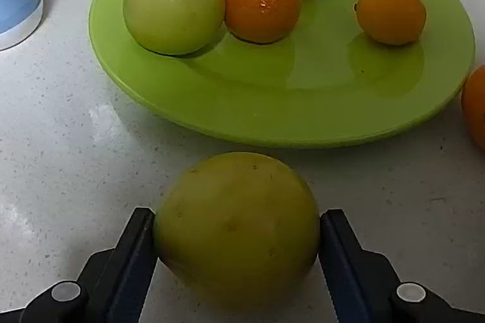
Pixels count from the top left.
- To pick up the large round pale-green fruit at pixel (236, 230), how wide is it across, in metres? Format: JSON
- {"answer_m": 0.044}
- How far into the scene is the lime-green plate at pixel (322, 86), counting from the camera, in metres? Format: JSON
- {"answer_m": 0.183}
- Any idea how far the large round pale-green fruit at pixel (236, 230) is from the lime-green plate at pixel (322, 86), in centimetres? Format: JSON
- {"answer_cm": 10.6}
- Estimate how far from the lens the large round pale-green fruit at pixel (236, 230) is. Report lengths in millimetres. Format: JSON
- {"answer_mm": 94}
